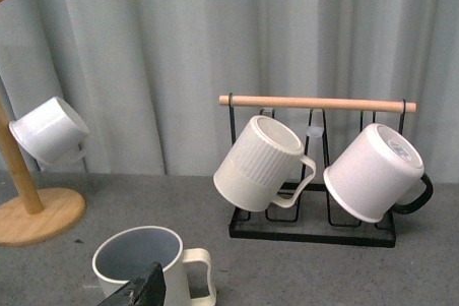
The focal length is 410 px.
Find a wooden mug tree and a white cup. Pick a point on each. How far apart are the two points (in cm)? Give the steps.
Wooden mug tree: at (36, 217), depth ≈ 58.6 cm
White cup: at (51, 131), depth ≈ 52.5 cm
Offset in the image plane ≈ 13.1 cm
Depth offset = 58.6 − 52.5 = 6.1 cm
Straight-line distance = √(offset in the image plane² + depth offset²) = √(13.1² + 6.1²) = 14.5 cm
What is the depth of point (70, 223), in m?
0.579
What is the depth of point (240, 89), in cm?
62.8
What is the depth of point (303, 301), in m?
0.460
